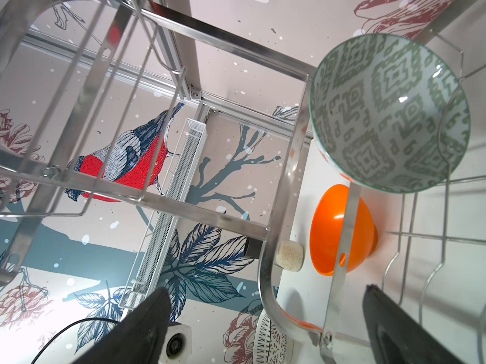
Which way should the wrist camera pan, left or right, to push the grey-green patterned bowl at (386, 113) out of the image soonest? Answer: left
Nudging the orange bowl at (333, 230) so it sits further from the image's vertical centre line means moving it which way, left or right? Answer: right
